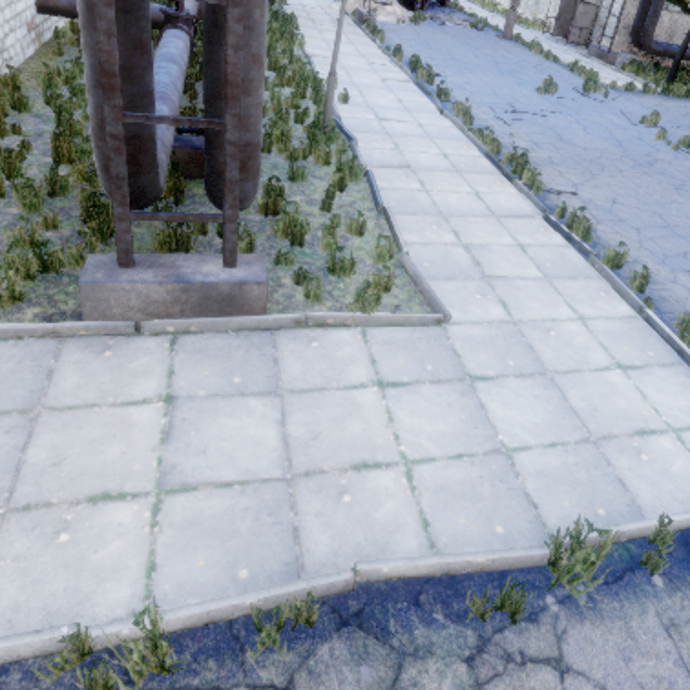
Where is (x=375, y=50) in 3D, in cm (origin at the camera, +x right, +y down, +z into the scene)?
(108, -1072, 1998)

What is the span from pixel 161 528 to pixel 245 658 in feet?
3.79

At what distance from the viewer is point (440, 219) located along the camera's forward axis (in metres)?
9.42

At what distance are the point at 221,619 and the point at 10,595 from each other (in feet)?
4.38

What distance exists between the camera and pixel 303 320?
22.7 ft

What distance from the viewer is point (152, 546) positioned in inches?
184

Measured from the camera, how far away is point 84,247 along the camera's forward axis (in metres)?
7.15

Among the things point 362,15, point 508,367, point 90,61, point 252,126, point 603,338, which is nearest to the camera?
point 90,61

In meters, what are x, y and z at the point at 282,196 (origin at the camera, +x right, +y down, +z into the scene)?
(-0.89, -2.23, 8.63)

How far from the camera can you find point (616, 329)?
738cm

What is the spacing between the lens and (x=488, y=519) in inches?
197

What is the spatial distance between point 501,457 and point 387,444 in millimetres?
1071

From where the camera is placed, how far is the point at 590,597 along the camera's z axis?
453cm

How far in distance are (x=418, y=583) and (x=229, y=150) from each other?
4.13 m

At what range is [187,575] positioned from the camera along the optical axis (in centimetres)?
452

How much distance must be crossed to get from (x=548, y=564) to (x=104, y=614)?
311cm

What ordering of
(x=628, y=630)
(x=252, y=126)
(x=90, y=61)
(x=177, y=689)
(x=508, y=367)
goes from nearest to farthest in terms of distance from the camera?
(x=177, y=689) → (x=628, y=630) → (x=90, y=61) → (x=252, y=126) → (x=508, y=367)

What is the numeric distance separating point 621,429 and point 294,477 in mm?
3362

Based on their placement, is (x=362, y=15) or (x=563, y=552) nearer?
(x=563, y=552)

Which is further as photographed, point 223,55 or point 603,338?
point 603,338

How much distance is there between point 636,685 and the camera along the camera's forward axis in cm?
407

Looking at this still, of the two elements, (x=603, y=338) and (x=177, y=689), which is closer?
(x=177, y=689)

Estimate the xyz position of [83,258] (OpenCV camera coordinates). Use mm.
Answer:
(-2858, -1027, 6977)
